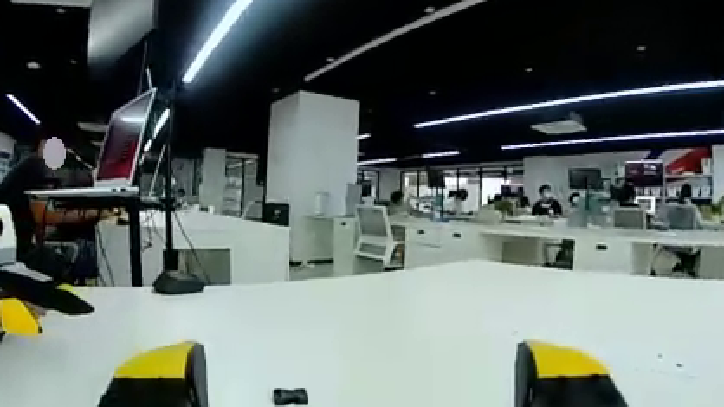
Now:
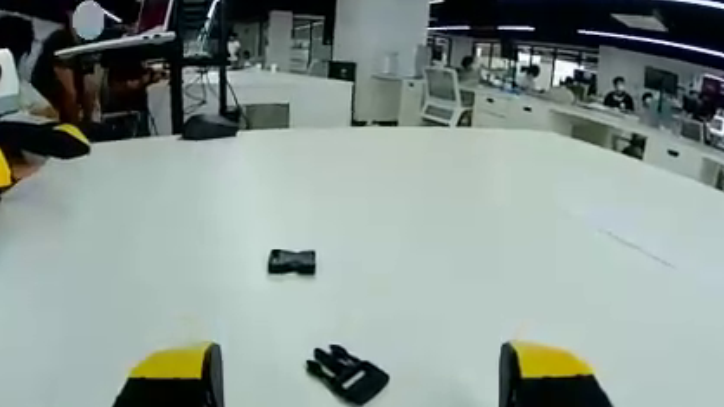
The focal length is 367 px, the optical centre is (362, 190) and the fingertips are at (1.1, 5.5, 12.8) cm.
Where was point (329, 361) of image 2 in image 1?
out of view
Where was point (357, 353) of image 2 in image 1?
out of view
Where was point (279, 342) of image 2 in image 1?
out of view
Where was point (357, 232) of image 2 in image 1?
[332, 370]
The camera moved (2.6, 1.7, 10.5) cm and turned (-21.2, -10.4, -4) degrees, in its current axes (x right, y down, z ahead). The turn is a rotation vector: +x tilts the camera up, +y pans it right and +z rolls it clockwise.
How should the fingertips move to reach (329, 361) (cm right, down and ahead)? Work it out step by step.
In image 1: out of view, so can't triangulate
Depth by eye ≈ 13.9 cm
Right of the camera ≈ -1.3 cm
Down from the camera ≈ 7.1 cm
From the fingertips = (right, down, depth) − fingertips = (-1.3, 7.1, 13.9) − (1.1, 5.5, 12.8) = (-2.4, 1.6, 1.1) cm
Between the fingers? maybe
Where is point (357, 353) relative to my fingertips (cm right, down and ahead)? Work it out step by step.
In image 1: out of view, so can't triangulate
Depth by eye ≈ 14.9 cm
Right of the camera ≈ -0.2 cm
Down from the camera ≈ 7.2 cm
From the fingertips = (right, down, depth) − fingertips = (-0.2, 7.2, 14.9) − (1.1, 5.5, 12.8) = (-1.3, 1.7, 2.1) cm
Between the fingers? no
